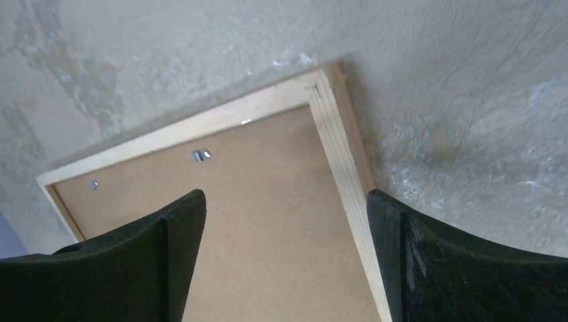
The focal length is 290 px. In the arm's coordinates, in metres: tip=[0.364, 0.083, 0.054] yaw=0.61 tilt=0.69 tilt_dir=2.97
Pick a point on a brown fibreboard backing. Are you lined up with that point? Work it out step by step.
Brown fibreboard backing: pixel (278, 268)
Going straight down, the gripper lands at: (316, 169)
Error right in the picture ≈ -0.030 m
Error up in the picture ≈ -0.095 m
Picture right, in the arm's axes = (cos(yaw), sin(yaw)) = (cos(0.61), sin(0.61)) = (0.820, 0.573)
Picture up, in the arm's axes = (-sin(yaw), cos(yaw)) = (-0.573, 0.820)
Move = error right · picture right + error up · picture up = -0.030 · (0.820, 0.573) + (-0.095) · (-0.573, 0.820) = (0.030, -0.095) m
New position = tip + move = (0.364, 0.083) + (0.030, -0.095) = (0.394, -0.012) m
Length of the move = √(0.030² + (-0.095)²) = 0.100 m
Lined up (within 0.02 m)? 0.100 ≥ 0.02, so no
